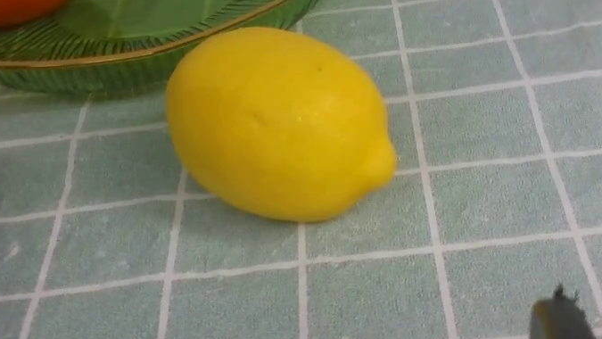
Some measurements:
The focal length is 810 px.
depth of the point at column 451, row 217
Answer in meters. 0.295
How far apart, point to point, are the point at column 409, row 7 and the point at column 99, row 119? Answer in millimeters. 158
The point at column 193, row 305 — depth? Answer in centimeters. 28.5
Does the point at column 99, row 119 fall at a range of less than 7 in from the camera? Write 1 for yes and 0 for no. 0
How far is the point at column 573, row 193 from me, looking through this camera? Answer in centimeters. 29.3
